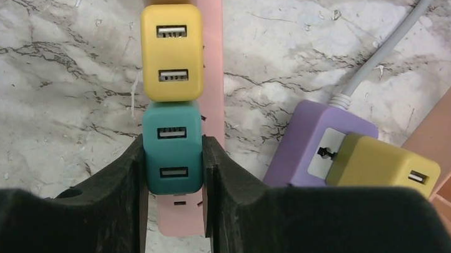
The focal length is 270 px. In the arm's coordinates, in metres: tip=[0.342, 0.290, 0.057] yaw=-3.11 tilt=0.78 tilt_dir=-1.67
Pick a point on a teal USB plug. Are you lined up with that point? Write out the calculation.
Teal USB plug: at (172, 143)
Where the gripper would land if lowered straight down: (177, 140)
Gap right in the image ≈ -0.005 m
Gap up in the image ≈ 0.006 m
Image right, in the arm's axes = (cos(yaw), sin(yaw)) = (cos(-3.11), sin(-3.11)) = (-1.000, -0.032)
Image up, in the arm's axes = (-sin(yaw), cos(yaw)) = (0.032, -1.000)
Move = gap right * image right + gap up * image up = -0.005 * (-1.000, -0.032) + 0.006 * (0.032, -1.000) = (0.005, -0.006) m
New position = tip + move = (0.342, 0.290) + (0.005, -0.006) = (0.347, 0.284) m
Length of the move = sqrt(0.005^2 + (-0.006)^2) = 0.008 m
Lined up (within 0.02 m)? 0.008 < 0.02, so yes
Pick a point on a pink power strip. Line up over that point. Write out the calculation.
Pink power strip: at (212, 74)
Where the gripper would land if lowered straight down: (177, 140)
Gap right in the image ≈ 0.022 m
Gap up in the image ≈ 0.036 m
Image right, in the arm's axes = (cos(yaw), sin(yaw)) = (cos(-3.11), sin(-3.11)) = (-1.000, -0.032)
Image up, in the arm's axes = (-sin(yaw), cos(yaw)) = (0.032, -1.000)
Move = gap right * image right + gap up * image up = 0.022 * (-1.000, -0.032) + 0.036 * (0.032, -1.000) = (-0.021, -0.037) m
New position = tip + move = (0.342, 0.290) + (-0.021, -0.037) = (0.321, 0.253) m
Length of the move = sqrt((-0.021)^2 + (-0.037)^2) = 0.043 m
Already lined up (within 0.02 m)? 0.043 >= 0.02, so no
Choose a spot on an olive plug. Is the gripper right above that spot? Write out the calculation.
Olive plug: at (383, 169)
Where the gripper would land if lowered straight down: (177, 140)
Gap right in the image ≈ 0.110 m
Gap up in the image ≈ -0.015 m
Image right, in the arm's axes = (cos(yaw), sin(yaw)) = (cos(-3.11), sin(-3.11)) = (-1.000, -0.032)
Image up, in the arm's axes = (-sin(yaw), cos(yaw)) = (0.032, -1.000)
Move = gap right * image right + gap up * image up = 0.110 * (-1.000, -0.032) + (-0.015) * (0.032, -1.000) = (-0.110, 0.011) m
New position = tip + move = (0.342, 0.290) + (-0.110, 0.011) = (0.232, 0.301) m
Length of the move = sqrt((-0.110)^2 + 0.011^2) = 0.111 m
Lined up (within 0.02 m)? 0.111 >= 0.02, so no
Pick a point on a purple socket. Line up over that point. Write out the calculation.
Purple socket: at (314, 143)
Where the gripper would land if lowered straight down: (177, 140)
Gap right in the image ≈ 0.092 m
Gap up in the image ≈ -0.009 m
Image right, in the arm's axes = (cos(yaw), sin(yaw)) = (cos(-3.11), sin(-3.11)) = (-1.000, -0.032)
Image up, in the arm's axes = (-sin(yaw), cos(yaw)) = (0.032, -1.000)
Move = gap right * image right + gap up * image up = 0.092 * (-1.000, -0.032) + (-0.009) * (0.032, -1.000) = (-0.092, 0.006) m
New position = tip + move = (0.342, 0.290) + (-0.092, 0.006) = (0.250, 0.296) m
Length of the move = sqrt((-0.092)^2 + 0.006^2) = 0.092 m
Already lined up (within 0.02 m)? 0.092 >= 0.02, so no
